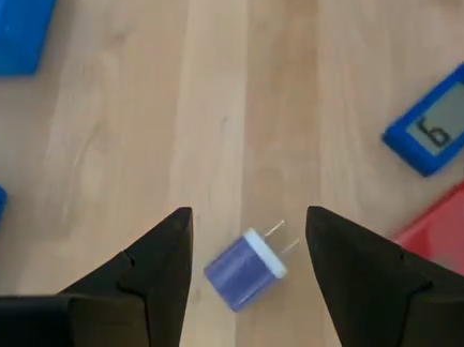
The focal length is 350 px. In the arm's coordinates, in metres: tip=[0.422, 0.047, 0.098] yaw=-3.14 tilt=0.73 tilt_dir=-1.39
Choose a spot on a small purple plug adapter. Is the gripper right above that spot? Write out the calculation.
Small purple plug adapter: pixel (244, 268)
Where the gripper would land: (258, 245)
Gap right in the image ≈ -0.007 m
Gap up in the image ≈ -0.010 m
Image right, in the arm's axes = (cos(yaw), sin(yaw)) = (cos(-3.14), sin(-3.14)) = (-1.000, -0.002)
Image up, in the arm's axes = (-sin(yaw), cos(yaw)) = (0.002, -1.000)
Move = gap right × image right + gap up × image up = -0.007 × (-1.000, -0.002) + (-0.010) × (0.002, -1.000) = (0.007, 0.010) m
New position = tip + move = (0.422, 0.047) + (0.007, 0.010) = (0.429, 0.057) m
Distance to move = √(0.007² + 0.010²) = 0.012 m
Lined up (within 0.02 m)? 0.012 < 0.02, so yes
